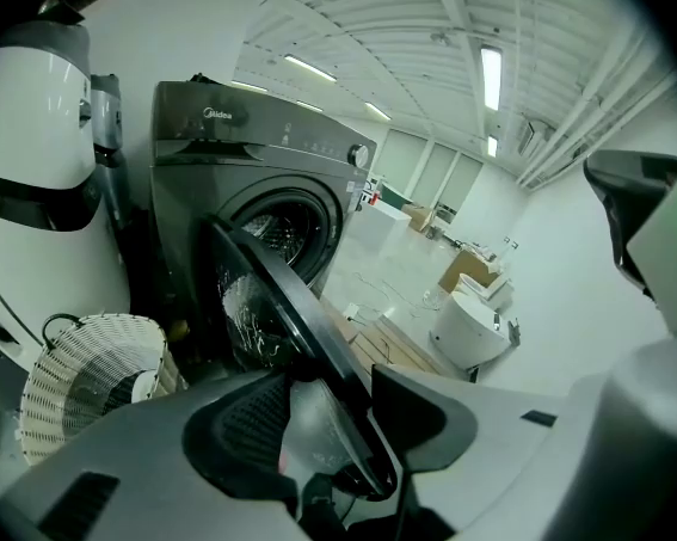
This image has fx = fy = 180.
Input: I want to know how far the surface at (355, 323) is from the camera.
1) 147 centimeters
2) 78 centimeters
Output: 1) 147 centimeters
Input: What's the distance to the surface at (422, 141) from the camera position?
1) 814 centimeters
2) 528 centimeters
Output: 2) 528 centimeters
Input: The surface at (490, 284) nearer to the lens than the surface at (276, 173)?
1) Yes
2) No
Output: 2) No
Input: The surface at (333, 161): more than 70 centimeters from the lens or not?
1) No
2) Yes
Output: 1) No
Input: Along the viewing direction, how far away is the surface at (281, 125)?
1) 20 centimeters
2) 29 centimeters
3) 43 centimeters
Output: 2) 29 centimeters
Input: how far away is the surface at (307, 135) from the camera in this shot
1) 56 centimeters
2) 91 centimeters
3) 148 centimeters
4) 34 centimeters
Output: 4) 34 centimeters
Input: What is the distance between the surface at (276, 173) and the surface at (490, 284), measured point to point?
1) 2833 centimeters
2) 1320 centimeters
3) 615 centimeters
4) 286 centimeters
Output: 4) 286 centimeters
